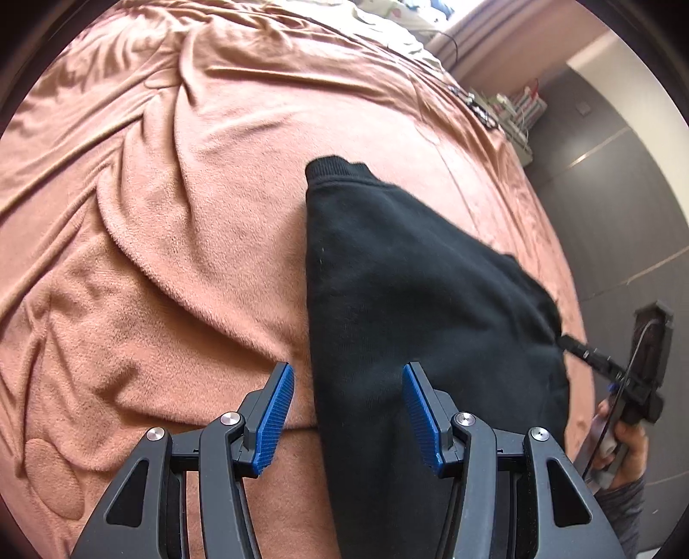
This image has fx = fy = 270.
Query: Estimate depth: the surface at <312, 456>. [cm]
Result: About 11.2 centimetres from the camera.
Query: I need to know if the folded black garment at <414, 301> is closer than 30 centimetres to the camera. Yes or no?
Result: yes
Query: Camera distance of the surface at <290, 103>? [cm]
Result: Somewhere near 19.0 centimetres.
Query: closest to cam between the surface at <316, 169> and the surface at <261, 457>?
Result: The surface at <261, 457>, it seems.
